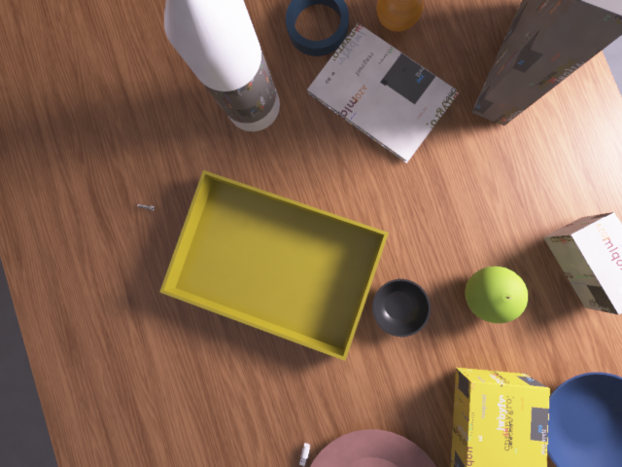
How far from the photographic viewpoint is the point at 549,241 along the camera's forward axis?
578mm

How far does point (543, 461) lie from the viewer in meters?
0.51

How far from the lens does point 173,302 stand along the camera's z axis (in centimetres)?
62.3

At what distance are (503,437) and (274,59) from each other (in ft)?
2.15

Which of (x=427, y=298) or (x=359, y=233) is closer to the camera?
(x=427, y=298)

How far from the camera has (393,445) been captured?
575 mm

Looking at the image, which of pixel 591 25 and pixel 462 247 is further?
pixel 462 247

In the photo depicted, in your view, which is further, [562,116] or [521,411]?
[562,116]

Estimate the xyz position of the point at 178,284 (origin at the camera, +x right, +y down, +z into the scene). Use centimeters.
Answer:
(-21.4, 8.2, 62.1)

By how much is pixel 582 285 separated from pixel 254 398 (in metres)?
0.52

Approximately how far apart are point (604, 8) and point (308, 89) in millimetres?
382

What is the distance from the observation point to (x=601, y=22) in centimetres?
35.1

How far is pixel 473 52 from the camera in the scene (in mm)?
613

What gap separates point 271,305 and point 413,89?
40.8 cm

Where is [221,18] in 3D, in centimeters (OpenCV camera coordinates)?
(-8.7, -20.8, 37.3)

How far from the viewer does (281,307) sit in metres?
0.61

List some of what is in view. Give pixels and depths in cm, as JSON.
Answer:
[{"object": "box", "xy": [592, 260], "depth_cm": 51.6}, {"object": "bowl", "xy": [401, 307], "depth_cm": 59.3}]

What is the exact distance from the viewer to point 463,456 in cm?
53.0
